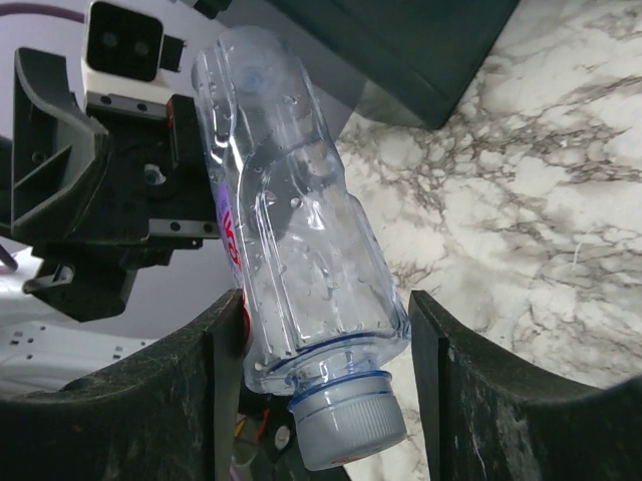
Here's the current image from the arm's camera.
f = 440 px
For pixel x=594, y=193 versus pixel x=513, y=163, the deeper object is pixel x=513, y=163.
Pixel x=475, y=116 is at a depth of 0.523 m.
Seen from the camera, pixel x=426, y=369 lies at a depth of 0.112 m.
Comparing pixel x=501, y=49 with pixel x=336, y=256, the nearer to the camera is pixel x=336, y=256.
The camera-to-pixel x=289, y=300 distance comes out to 0.125 m.
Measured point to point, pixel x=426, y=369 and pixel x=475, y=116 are 0.480 m apart.
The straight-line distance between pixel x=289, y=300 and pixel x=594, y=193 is 0.342 m.
